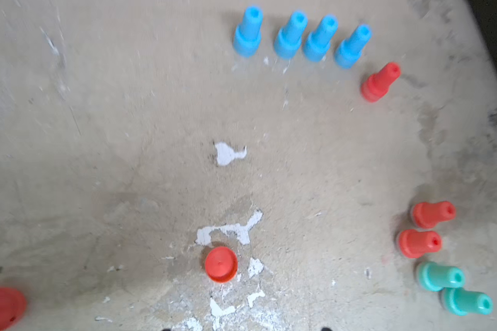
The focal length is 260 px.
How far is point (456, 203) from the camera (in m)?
0.30
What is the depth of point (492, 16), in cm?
36.9
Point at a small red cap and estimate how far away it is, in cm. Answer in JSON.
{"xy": [221, 263], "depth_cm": 21.2}
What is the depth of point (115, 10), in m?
0.24
